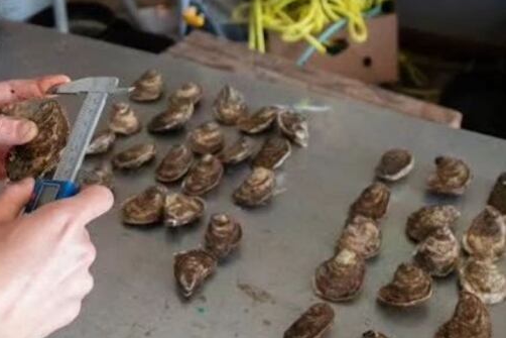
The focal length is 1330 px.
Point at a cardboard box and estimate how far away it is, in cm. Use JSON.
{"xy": [354, 54], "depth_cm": 379.2}
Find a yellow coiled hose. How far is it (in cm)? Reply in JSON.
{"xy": [310, 4], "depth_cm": 364.6}
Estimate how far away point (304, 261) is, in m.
2.443
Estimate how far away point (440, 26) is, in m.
4.295
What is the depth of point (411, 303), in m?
2.352
